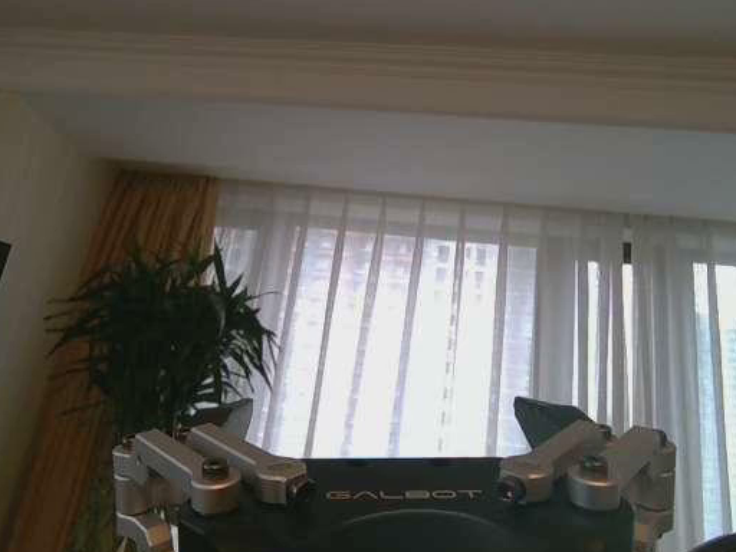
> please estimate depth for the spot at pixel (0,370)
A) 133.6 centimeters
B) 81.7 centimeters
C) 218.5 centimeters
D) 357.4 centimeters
C) 218.5 centimeters
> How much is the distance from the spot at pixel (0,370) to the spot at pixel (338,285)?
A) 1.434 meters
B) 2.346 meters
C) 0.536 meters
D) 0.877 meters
A) 1.434 meters
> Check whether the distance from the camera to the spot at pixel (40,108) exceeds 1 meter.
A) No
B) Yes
B) Yes
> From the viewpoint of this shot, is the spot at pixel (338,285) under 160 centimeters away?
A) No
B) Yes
A) No
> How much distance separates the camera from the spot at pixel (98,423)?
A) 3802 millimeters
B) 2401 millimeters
B) 2401 millimeters
